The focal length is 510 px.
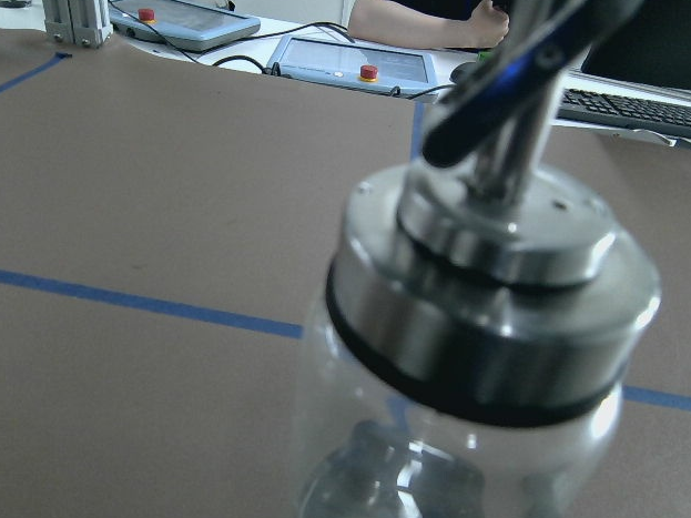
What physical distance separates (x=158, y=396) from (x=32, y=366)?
6.4 centimetres

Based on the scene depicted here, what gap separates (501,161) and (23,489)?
0.729 feet

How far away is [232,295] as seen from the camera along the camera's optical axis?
12.02 inches

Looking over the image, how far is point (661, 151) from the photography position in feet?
1.933

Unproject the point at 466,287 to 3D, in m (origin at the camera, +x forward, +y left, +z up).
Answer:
(0.072, -0.017, -0.004)

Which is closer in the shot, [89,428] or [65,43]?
[89,428]

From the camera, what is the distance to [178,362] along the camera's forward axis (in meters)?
0.261

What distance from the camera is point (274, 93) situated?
1.871ft

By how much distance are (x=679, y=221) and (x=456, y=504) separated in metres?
0.425

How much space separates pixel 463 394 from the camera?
0.074m

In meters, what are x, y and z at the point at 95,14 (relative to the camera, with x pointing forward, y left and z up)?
(0.569, 0.279, 0.273)

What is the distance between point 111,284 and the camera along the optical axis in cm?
29.9

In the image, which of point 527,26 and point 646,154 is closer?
point 527,26

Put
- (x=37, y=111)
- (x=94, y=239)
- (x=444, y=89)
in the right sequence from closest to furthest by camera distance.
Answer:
1. (x=94, y=239)
2. (x=37, y=111)
3. (x=444, y=89)

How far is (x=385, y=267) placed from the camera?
0.244 ft

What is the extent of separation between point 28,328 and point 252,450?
137 mm

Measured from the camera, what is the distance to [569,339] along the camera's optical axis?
0.070 metres

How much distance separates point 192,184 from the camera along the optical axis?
1.304 ft

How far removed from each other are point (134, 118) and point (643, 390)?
0.457 meters

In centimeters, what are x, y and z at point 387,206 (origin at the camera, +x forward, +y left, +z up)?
(8.3, -0.7, 0.8)

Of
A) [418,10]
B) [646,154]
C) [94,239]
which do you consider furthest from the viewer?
[418,10]

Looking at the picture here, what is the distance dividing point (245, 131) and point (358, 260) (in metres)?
0.437

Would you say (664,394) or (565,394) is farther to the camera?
(664,394)
